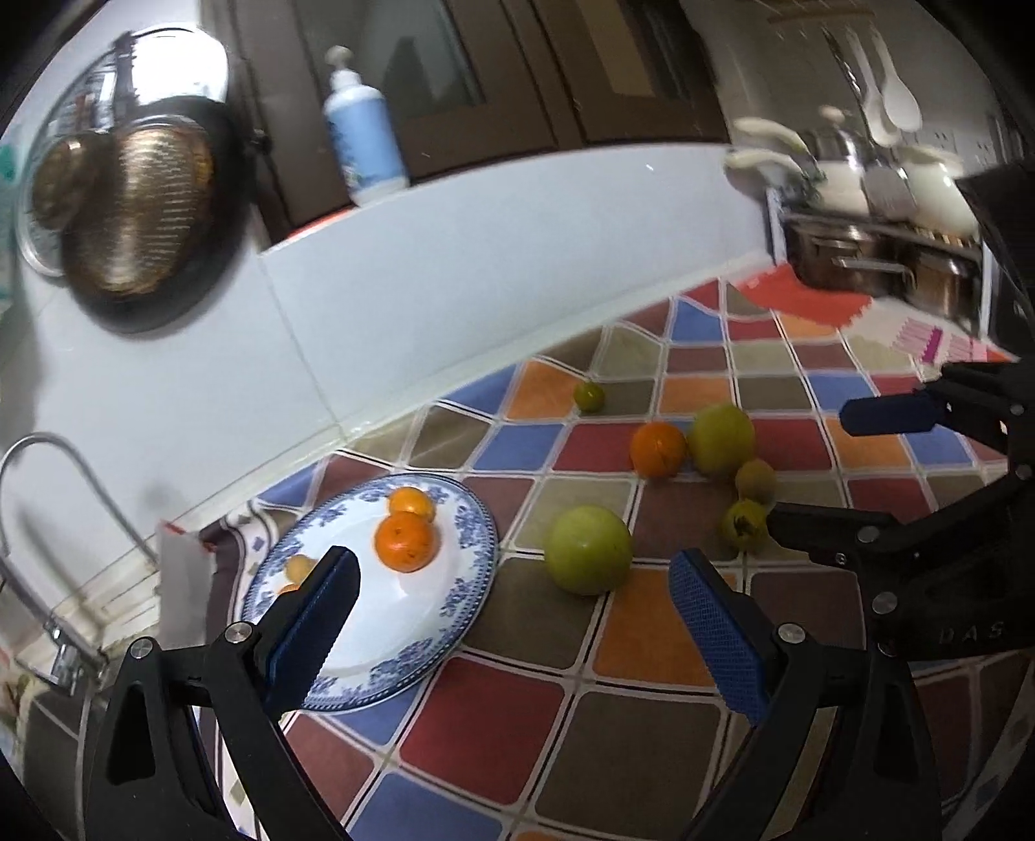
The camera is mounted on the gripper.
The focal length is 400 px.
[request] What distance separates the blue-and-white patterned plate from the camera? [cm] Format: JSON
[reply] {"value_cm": 22.1}
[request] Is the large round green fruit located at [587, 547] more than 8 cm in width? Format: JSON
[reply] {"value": false}
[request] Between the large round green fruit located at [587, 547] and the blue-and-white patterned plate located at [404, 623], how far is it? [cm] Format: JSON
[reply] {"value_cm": 12.3}
